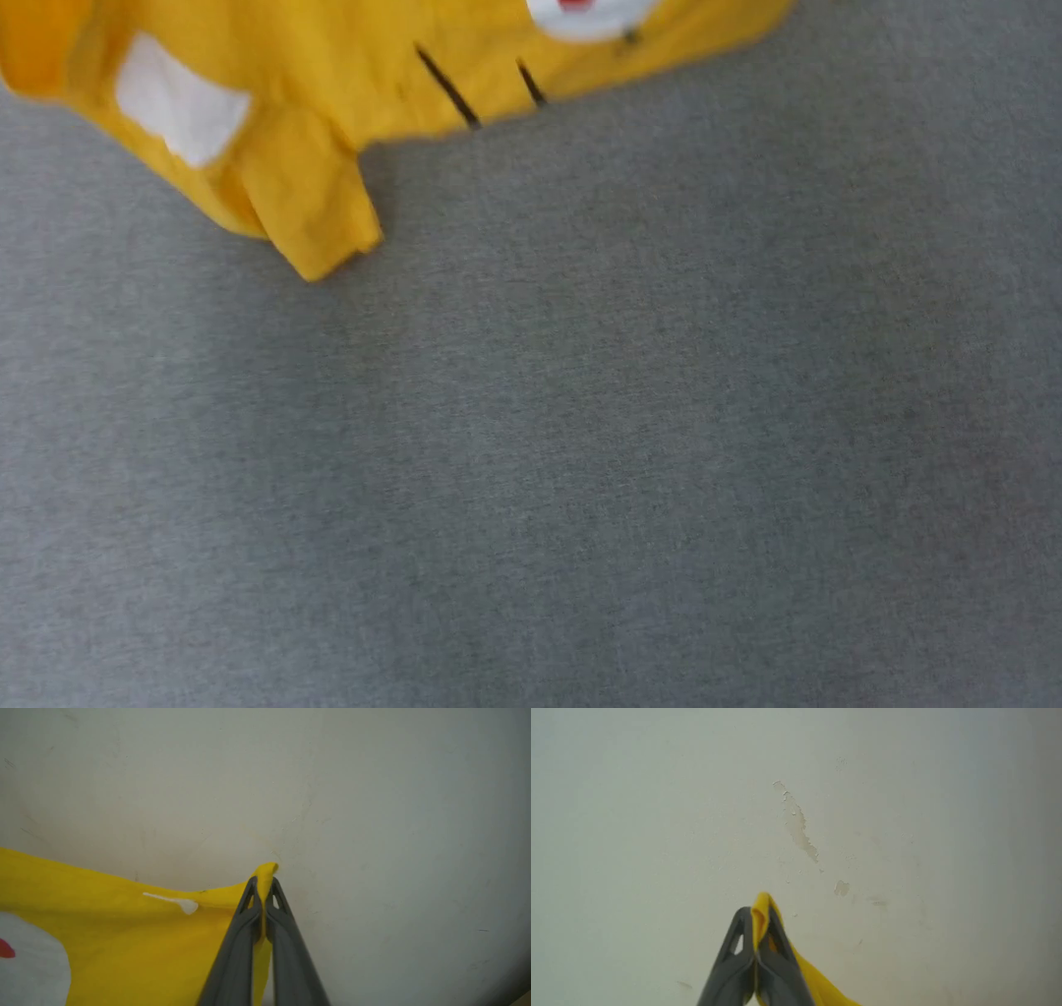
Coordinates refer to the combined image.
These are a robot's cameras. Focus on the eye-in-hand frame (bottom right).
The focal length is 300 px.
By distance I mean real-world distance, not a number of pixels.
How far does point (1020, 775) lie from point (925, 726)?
0.139 metres

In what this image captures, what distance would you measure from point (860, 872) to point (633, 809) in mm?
246

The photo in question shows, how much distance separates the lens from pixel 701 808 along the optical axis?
30.0 centimetres

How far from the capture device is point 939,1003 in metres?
0.335

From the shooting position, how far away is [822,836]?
0.327 metres

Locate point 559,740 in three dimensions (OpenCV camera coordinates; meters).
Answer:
(-0.232, -0.116, 0.268)

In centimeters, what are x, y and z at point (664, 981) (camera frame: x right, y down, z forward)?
(-13.0, 12.4, 27.6)

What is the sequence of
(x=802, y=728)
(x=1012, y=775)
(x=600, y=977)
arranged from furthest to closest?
(x=1012, y=775) → (x=802, y=728) → (x=600, y=977)

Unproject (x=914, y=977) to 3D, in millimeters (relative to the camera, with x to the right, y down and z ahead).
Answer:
(128, 132, 331)

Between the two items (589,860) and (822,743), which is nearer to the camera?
(589,860)

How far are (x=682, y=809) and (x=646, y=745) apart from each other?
74 millimetres

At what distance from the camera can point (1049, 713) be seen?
40.9 centimetres

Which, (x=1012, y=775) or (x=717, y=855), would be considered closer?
(x=717, y=855)

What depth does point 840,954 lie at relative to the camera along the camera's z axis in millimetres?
316

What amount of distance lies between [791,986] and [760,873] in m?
0.244

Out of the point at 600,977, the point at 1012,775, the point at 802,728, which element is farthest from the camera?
the point at 1012,775

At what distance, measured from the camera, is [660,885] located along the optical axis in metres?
0.285

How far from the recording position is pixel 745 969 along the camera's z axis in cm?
7.3

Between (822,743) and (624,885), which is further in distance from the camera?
(822,743)

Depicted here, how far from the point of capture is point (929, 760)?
0.364 meters

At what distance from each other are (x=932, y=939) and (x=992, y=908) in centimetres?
8.8

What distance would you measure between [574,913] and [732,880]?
0.156 meters

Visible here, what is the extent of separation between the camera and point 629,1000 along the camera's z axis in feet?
0.873
